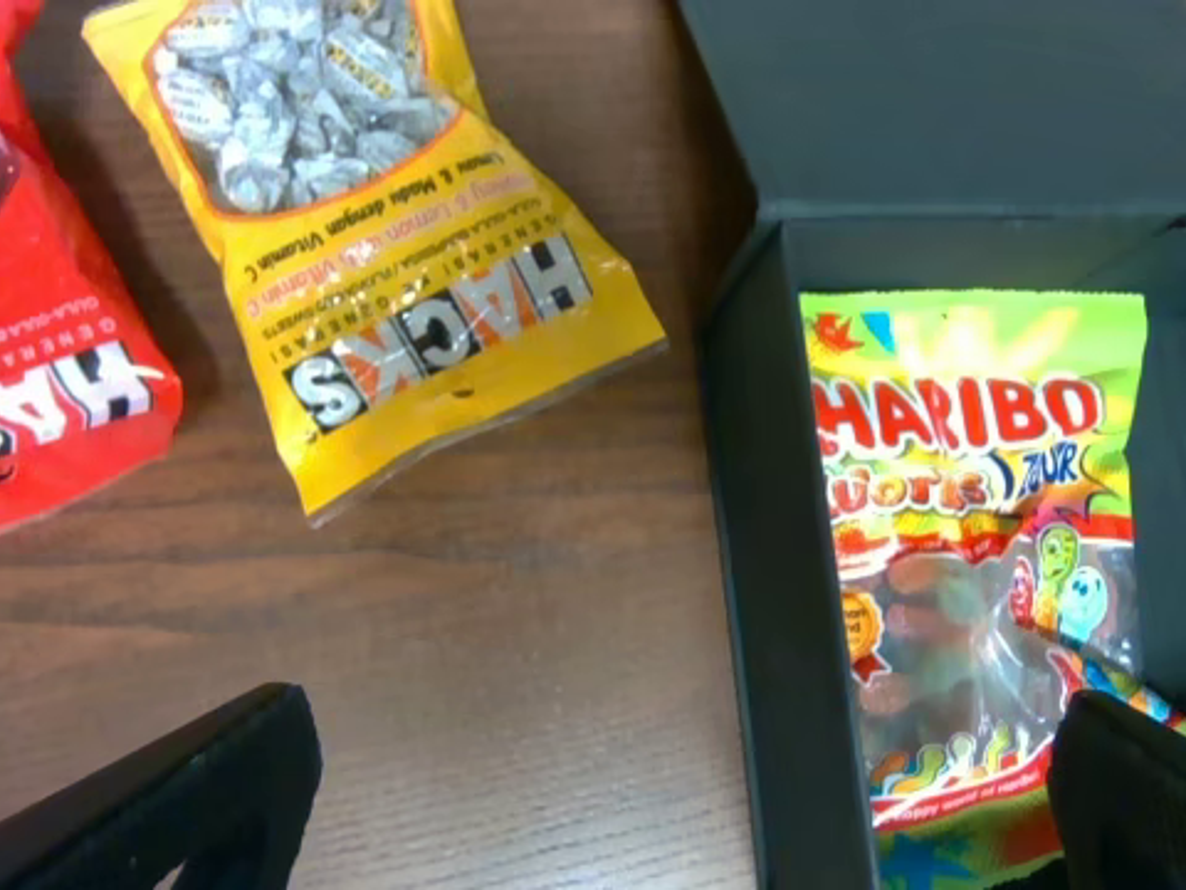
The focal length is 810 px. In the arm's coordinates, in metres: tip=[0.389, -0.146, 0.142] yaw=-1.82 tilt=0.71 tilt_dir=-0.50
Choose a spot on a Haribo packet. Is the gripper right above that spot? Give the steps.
Haribo packet: at (972, 381)
Where the gripper would land: (569, 669)
Gap right in the picture ≈ 0.123 m
Gap up in the picture ≈ 0.090 m
Picture right, in the arm's axes = (cos(yaw), sin(yaw)) = (cos(-1.82), sin(-1.82)) = (-0.247, -0.969)
Picture up, in the arm's axes = (-sin(yaw), cos(yaw)) = (0.969, -0.247)
Move = gap right × picture right + gap up × picture up = 0.123 × (-0.247, -0.969) + 0.090 × (0.969, -0.247) = (0.057, -0.141) m
Goal = tip + move = (0.389, -0.146) + (0.057, -0.141) = (0.446, -0.287) m
Distance to move = √(0.057² + (-0.141)²) = 0.152 m
Lined up (within 0.02 m)? 0.152 ≥ 0.02, so no
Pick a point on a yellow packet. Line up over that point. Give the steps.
Yellow packet: at (433, 292)
Where the gripper would land: (569, 669)
Gap right in the picture ≈ -0.044 m
Gap up in the picture ≈ 0.104 m
Picture right, in the arm's axes = (cos(yaw), sin(yaw)) = (cos(-1.82), sin(-1.82)) = (-0.247, -0.969)
Picture up, in the arm's axes = (-sin(yaw), cos(yaw)) = (0.969, -0.247)
Move = gap right × picture right + gap up × picture up = -0.044 × (-0.247, -0.969) + 0.104 × (0.969, -0.247) = (0.112, 0.017) m
Goal = tip + move = (0.389, -0.146) + (0.112, 0.017) = (0.501, -0.129) m
Distance to move = √(0.112² + 0.017²) = 0.113 m
Lined up already (within 0.02 m)? 0.113 ≥ 0.02, so no
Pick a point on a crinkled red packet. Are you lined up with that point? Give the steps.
Crinkled red packet: at (33, 394)
Where the gripper would land: (569, 669)
Gap right in the picture ≈ -0.139 m
Gap up in the picture ≈ 0.068 m
Picture right, in the arm's axes = (cos(yaw), sin(yaw)) = (cos(-1.82), sin(-1.82)) = (-0.247, -0.969)
Picture up, in the arm's axes = (-sin(yaw), cos(yaw)) = (0.969, -0.247)
Move = gap right × picture right + gap up × picture up = -0.139 × (-0.247, -0.969) + 0.068 × (0.969, -0.247) = (0.100, 0.118) m
Goal = tip + move = (0.389, -0.146) + (0.100, 0.118) = (0.489, -0.028) m
Distance to move = √(0.100² + 0.118²) = 0.155 m
Lined up (within 0.02 m)? 0.155 ≥ 0.02, so no
